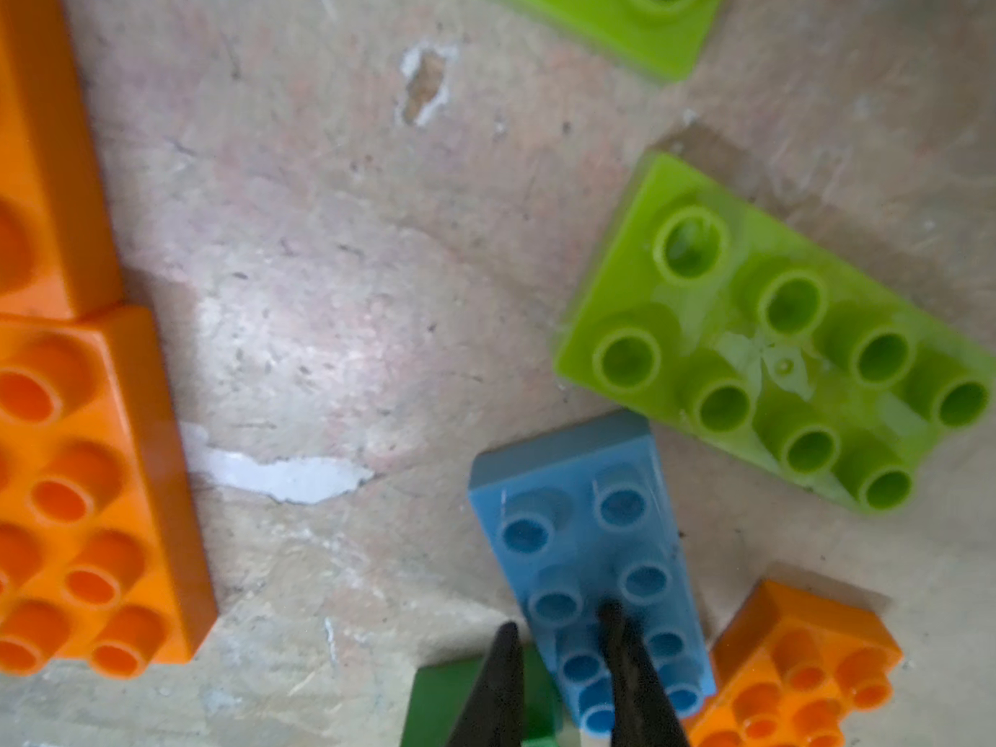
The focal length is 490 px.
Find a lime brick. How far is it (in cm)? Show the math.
Position in the image: (724, 327)
Edges: (598, 257), (956, 431)
Apparent size = √((956 - 598)² + (431 - 257)²) = 398 px
True size ≈ 6.0 cm
Depth = focal length × true size / apparent size = 490 × 6.0 / 398 = 7.4 cm
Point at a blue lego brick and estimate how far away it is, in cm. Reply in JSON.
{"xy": [565, 492], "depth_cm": 8.1}
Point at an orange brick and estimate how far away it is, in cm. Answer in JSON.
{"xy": [805, 655], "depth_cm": 9.7}
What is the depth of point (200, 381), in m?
0.079
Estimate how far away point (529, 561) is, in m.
0.085
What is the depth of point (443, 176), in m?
0.069
